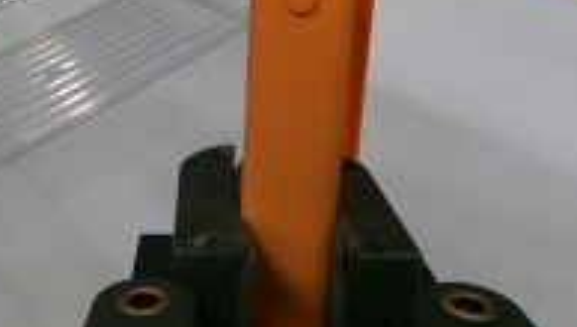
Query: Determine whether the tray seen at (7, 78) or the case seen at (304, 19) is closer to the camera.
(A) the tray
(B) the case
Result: B
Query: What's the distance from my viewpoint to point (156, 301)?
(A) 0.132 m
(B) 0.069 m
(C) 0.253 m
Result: B
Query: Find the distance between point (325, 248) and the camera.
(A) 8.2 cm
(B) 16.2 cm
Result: A
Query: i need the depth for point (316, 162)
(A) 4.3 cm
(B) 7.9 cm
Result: B
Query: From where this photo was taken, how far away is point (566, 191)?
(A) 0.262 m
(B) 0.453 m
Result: A
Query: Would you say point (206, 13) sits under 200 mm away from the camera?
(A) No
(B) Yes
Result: A
